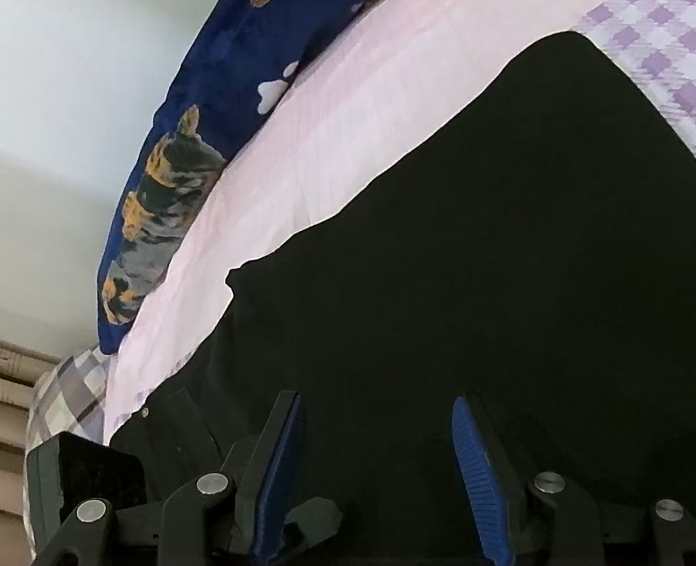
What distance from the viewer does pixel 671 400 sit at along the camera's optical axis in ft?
0.34

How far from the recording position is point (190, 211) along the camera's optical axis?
0.53m

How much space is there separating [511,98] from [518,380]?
0.13m

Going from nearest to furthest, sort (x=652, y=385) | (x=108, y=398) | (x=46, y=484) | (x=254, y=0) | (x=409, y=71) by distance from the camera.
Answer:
1. (x=652, y=385)
2. (x=46, y=484)
3. (x=409, y=71)
4. (x=254, y=0)
5. (x=108, y=398)

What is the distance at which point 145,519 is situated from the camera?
0.07 meters

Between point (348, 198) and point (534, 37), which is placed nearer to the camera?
point (534, 37)

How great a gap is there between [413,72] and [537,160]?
0.498 feet

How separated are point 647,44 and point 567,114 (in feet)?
0.21

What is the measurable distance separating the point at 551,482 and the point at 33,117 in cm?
76.4

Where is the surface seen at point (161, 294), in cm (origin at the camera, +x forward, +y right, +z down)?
(57.2, -27.2, 1.6)

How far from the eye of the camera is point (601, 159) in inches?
5.56

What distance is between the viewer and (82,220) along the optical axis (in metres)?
0.69

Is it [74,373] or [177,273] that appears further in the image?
[74,373]

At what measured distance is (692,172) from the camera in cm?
11.1

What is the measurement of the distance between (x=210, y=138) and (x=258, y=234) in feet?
0.55

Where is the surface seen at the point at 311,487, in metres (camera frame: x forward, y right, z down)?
(0.194, -0.020, 0.103)

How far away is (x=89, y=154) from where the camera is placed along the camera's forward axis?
23.17 inches

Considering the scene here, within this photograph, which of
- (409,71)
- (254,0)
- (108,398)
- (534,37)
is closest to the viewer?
(534,37)

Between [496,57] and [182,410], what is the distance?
35.1 centimetres

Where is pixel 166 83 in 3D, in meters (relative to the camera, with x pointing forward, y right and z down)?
(0.526, -0.268, -0.291)

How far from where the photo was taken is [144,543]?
67 mm

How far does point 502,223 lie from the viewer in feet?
0.56

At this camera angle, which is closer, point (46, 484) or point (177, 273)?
point (46, 484)
